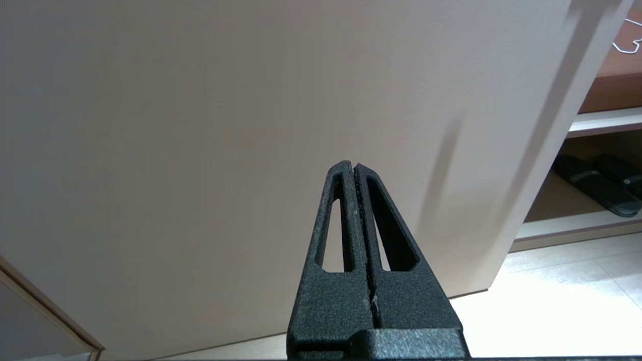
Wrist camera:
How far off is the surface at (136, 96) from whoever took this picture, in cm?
~39.7 centimetres
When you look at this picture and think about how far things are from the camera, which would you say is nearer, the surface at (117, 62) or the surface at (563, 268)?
the surface at (117, 62)
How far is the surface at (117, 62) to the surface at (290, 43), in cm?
~19.4 centimetres
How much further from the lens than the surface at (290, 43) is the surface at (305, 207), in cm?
~17.0 centimetres
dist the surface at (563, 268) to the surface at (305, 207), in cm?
~80.3 centimetres
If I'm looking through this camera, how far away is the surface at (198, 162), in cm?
~46.9 centimetres
